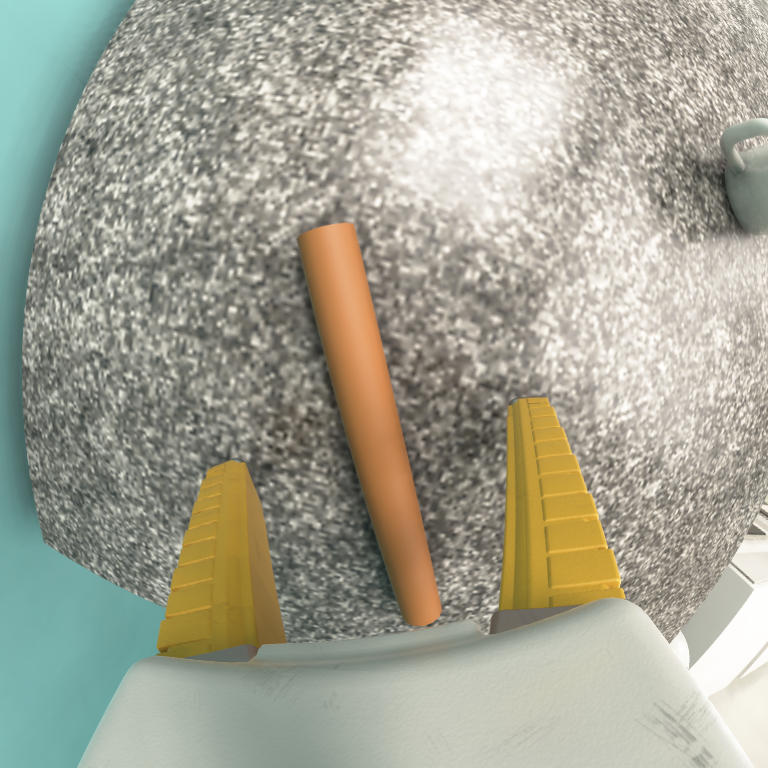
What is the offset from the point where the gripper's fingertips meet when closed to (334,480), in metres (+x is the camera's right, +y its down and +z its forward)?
(-0.024, 0.018, 0.024)

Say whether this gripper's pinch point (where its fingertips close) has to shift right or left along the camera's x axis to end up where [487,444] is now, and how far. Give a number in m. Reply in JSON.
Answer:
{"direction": "right", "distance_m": 0.057}

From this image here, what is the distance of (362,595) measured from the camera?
21.0 centimetres

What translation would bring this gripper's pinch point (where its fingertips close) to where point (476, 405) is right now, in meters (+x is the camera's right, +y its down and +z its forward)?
(0.049, -0.023, 0.017)

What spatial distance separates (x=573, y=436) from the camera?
18.8cm

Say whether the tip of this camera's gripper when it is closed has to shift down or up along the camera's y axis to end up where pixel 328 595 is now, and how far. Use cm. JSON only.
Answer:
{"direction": "down", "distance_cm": 10.4}

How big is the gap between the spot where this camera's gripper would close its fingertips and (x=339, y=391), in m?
0.04

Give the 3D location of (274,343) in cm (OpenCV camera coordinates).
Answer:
(-5.3, -2.0, 17.2)

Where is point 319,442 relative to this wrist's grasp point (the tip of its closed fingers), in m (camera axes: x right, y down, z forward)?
(-0.031, -0.004, 0.019)

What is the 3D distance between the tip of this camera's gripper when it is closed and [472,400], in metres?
0.06

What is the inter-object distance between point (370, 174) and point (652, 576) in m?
0.36

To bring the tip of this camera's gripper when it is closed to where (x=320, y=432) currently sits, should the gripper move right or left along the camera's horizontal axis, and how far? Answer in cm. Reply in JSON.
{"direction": "left", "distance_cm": 3.0}

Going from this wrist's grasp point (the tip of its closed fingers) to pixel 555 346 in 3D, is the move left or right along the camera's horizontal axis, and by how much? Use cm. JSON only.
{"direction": "right", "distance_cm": 9.2}

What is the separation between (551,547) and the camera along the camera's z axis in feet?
0.21

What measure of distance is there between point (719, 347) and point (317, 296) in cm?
26.4

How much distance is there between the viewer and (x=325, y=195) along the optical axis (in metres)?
0.16

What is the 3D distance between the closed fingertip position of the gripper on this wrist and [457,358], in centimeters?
6.1

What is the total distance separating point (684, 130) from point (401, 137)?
201mm

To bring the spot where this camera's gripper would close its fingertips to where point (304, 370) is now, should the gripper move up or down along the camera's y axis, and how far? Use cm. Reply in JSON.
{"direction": "up", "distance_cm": 4.0}

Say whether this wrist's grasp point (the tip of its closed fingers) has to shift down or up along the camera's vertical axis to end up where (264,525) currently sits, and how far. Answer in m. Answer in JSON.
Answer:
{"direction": "down", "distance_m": 0.027}
